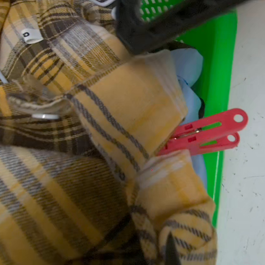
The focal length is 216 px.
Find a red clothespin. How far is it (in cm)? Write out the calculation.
Location: (206, 131)
Endpoints: (198, 120), (208, 152)
Size in the image = √((208 - 198)² + (152 - 120)²) = 34 px
Real size ≈ 1.9 cm
Distance from the camera = focal length · real size / size in the image = 216 · 1.9 / 34 = 12.1 cm
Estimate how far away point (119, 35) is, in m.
0.095
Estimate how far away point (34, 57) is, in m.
0.176
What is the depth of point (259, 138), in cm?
23.3
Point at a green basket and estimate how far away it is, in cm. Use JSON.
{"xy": [224, 64], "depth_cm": 16.8}
